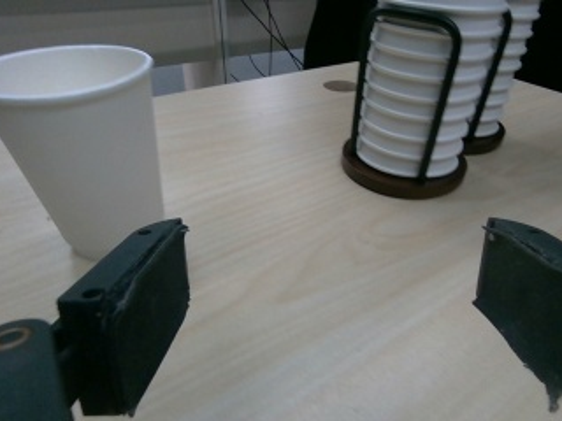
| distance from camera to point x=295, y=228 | 0.264 meters |
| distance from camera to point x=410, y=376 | 0.175 meters |
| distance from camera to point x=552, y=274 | 0.067 meters |
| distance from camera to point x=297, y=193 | 0.299 meters |
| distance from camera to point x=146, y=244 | 0.084 meters |
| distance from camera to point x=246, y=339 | 0.193 meters |
